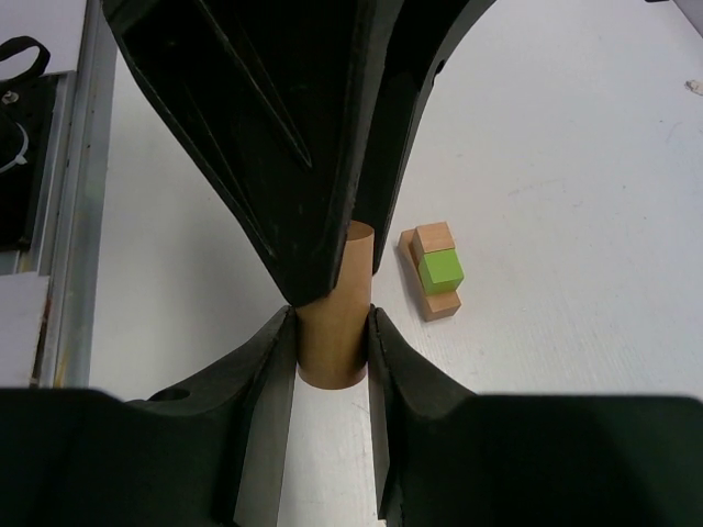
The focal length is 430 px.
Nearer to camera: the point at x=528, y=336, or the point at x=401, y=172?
the point at x=401, y=172

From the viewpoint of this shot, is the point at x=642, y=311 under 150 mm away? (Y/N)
N

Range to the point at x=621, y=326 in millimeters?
358 mm

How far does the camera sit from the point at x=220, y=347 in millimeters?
339 mm

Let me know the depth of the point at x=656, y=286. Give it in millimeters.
376 mm

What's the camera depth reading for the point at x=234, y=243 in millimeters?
381 mm

